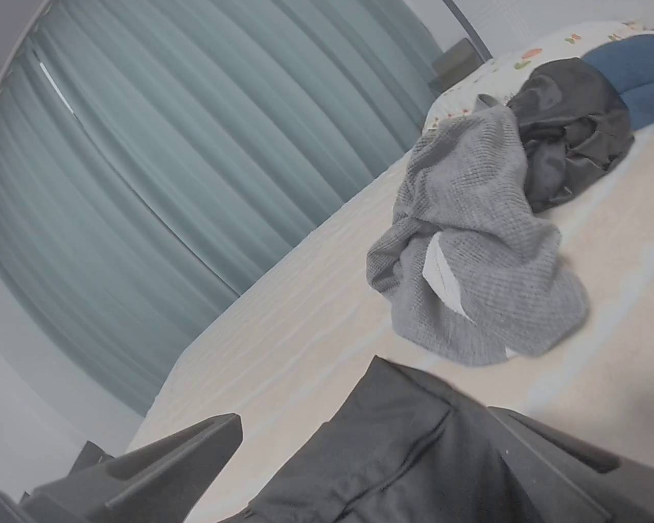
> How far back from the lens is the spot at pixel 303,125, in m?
Estimated at 1.23 m.
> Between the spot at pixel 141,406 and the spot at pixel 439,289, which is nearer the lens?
Pretty sure it's the spot at pixel 439,289.
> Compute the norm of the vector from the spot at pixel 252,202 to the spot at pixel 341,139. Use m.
It comes to 0.54 m.
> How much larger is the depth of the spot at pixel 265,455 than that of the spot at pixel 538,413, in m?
Roughly 0.12 m.
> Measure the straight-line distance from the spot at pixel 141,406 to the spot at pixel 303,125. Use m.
About 2.47 m, straight-line.
